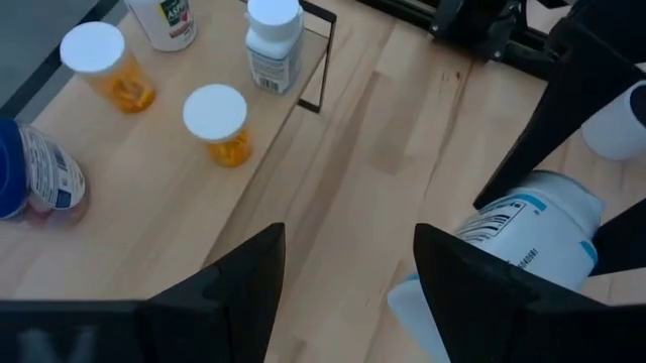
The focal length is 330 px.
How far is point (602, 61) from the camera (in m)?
0.103
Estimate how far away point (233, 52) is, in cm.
32.6
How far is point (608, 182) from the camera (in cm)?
49.1
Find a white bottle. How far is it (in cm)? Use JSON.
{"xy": [275, 34], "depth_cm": 24.9}
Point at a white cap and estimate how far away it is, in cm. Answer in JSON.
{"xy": [216, 105], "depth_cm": 23.4}
